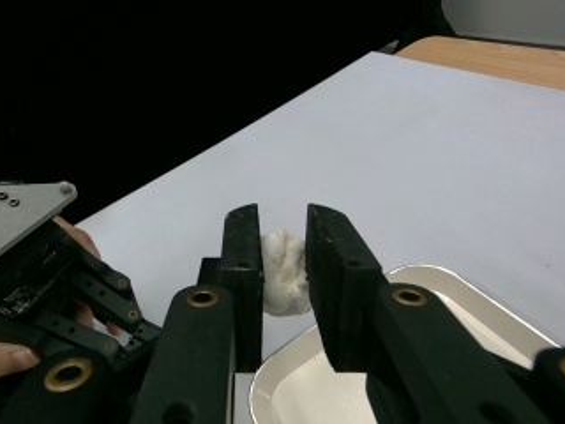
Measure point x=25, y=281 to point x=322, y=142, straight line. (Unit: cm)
About 32.6 cm
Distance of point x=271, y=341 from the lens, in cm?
About 26.9 cm
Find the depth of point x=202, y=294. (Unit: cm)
About 7.1 cm
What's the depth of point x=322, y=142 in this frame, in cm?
About 43.8 cm
